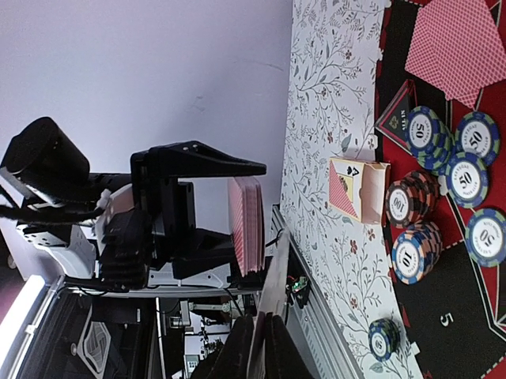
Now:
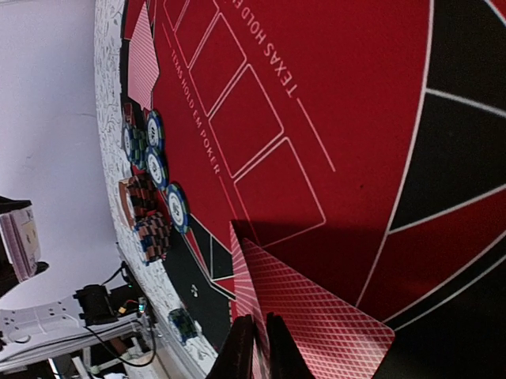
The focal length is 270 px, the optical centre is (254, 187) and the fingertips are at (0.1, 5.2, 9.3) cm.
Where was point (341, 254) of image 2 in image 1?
out of view
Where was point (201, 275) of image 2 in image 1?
[480, 312]
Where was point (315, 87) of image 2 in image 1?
out of view
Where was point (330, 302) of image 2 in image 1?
out of view
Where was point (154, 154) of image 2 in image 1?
[477, 166]
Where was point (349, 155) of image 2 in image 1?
out of view
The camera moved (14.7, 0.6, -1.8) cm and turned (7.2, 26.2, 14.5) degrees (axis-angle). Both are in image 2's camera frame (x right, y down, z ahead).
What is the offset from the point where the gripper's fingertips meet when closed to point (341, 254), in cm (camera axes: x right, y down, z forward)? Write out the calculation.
In image 1: out of view, so can't triangulate
Estimated depth ~ 9.0 cm
Right of the camera ~ 3.0 cm
Down from the camera ~ 2.4 cm
From the fingertips = (right, down, depth) - fingertips = (3.0, 2.4, 9.0) - (0.1, 5.2, 9.3) = (2.9, -2.8, -0.3) cm
If I closed now, would that point be between the fingertips? no
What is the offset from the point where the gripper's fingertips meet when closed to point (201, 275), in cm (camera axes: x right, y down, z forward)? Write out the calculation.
In image 1: (480, 312)
Lens distortion: too large to triangulate
Estimated depth ~ 19.9 cm
Right of the camera ~ -4.1 cm
Down from the camera ~ 6.8 cm
From the fingertips = (right, down, depth) - fingertips = (-4.1, 6.8, 19.9) - (0.1, 5.2, 9.3) = (-4.2, 1.6, 10.6) cm
If I closed now, would that point be between the fingertips? no
